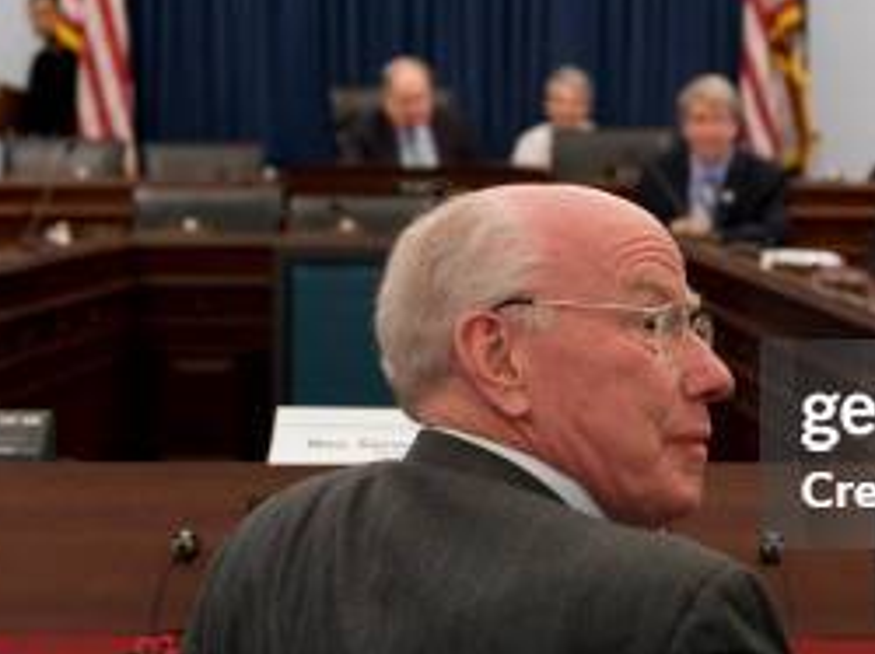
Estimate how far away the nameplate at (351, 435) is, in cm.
296.9
